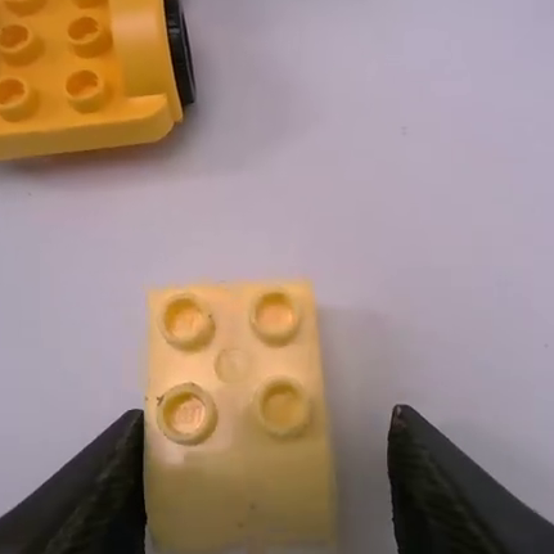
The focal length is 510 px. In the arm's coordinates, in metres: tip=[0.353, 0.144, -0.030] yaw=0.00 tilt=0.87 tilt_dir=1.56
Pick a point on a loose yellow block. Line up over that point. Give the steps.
Loose yellow block: at (241, 490)
Going straight down, the gripper lands at: (271, 436)
Offset right in the picture ~ -0.005 m
Offset up in the picture ~ -0.009 m
Picture right, in the arm's axes = (cos(yaw), sin(yaw)) = (cos(0.00), sin(0.00)) = (1.000, 0.000)
Picture up, in the arm's axes = (-sin(yaw), cos(yaw)) = (0.000, 1.000)
Move = offset right * picture right + offset up * picture up = -0.005 * (1.000, 0.000) + (-0.009) * (0.000, 1.000) = (-0.005, -0.009) m
Goal = tip + move = (0.353, 0.144) + (-0.005, -0.009) = (0.348, 0.135) m
Length of the move = sqrt((-0.005)**2 + (-0.009)**2) = 0.010 m
Lined up to begin with (within 0.02 m)? 0.010 < 0.02, so yes
